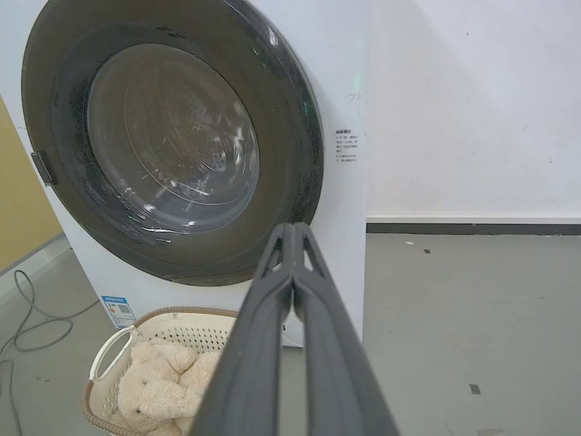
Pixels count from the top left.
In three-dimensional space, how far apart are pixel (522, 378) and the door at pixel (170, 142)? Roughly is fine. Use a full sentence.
The segment joining pixel (522, 378) and the door at pixel (170, 142) has a length of 82 centimetres.
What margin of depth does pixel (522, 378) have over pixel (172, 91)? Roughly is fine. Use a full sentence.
From the viewpoint, pixel (522, 378) is farther than pixel (172, 91) by approximately 11 centimetres.
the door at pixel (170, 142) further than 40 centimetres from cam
Yes.
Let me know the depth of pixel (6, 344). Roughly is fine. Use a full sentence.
Looking through the camera, pixel (6, 344) is about 79 centimetres away.
